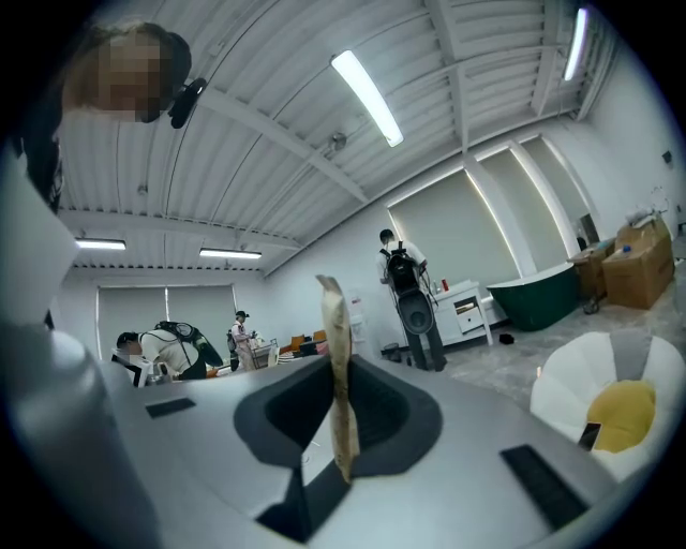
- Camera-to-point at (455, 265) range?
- 2.38 m
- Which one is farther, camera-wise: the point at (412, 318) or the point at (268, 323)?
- the point at (268, 323)
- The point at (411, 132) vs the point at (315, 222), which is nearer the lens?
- the point at (411, 132)
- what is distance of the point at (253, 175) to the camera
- 1.81 m
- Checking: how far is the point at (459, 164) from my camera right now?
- 2.22 m
